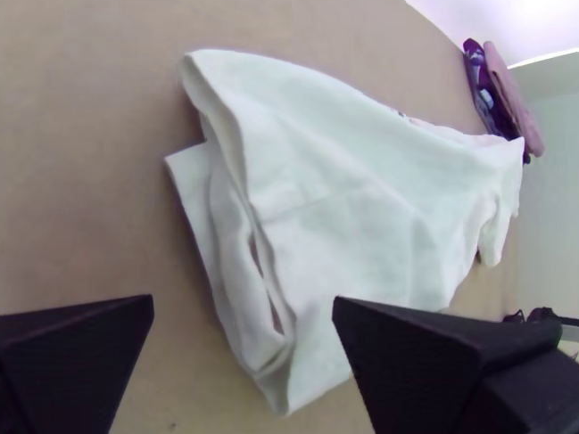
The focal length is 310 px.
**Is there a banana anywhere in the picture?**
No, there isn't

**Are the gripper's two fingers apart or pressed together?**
Apart

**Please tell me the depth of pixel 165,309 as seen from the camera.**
around 13.4 centimeters

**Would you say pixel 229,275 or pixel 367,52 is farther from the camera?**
pixel 367,52

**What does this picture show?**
A white piece of cloth lies bunched on a brownish surface in front of two dark gripper fingers, with purple and pinkish fabric items in the upper right.

